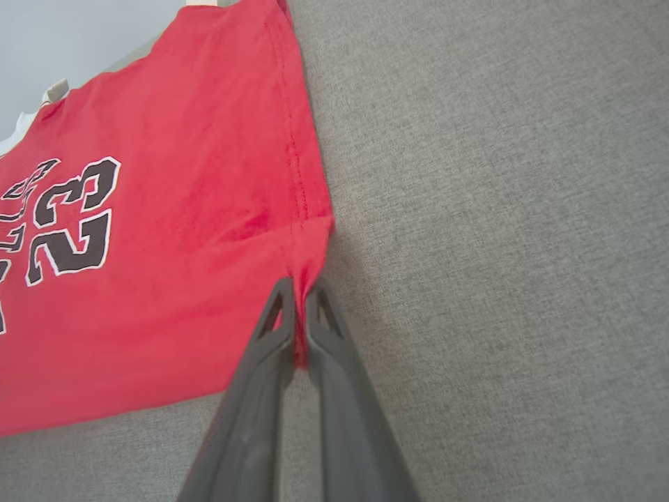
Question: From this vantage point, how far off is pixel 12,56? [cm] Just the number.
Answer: 48.1

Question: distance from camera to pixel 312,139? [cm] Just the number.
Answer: 18.3

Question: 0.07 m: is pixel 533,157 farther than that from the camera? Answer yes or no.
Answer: Yes.

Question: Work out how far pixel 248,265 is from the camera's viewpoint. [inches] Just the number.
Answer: 6.1

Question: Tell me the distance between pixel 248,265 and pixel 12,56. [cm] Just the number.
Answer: 62.2

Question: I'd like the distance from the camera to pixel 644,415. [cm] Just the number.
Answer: 10.5

